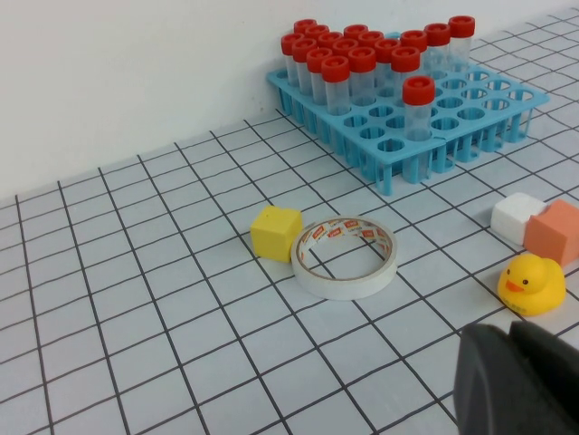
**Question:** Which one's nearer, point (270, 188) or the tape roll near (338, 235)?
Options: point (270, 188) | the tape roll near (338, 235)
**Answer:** the tape roll near (338, 235)

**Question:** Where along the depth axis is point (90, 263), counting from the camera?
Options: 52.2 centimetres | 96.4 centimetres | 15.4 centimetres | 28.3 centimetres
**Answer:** 52.2 centimetres

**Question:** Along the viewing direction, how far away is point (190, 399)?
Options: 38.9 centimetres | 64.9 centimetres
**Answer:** 38.9 centimetres

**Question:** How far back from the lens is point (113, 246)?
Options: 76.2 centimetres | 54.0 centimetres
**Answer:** 54.0 centimetres

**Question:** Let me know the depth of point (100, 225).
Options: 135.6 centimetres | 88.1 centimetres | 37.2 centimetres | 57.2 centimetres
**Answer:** 57.2 centimetres

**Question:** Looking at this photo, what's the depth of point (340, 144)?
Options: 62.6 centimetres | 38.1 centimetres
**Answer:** 62.6 centimetres

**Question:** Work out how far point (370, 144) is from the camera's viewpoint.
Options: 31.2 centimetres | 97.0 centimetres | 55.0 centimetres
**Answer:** 55.0 centimetres

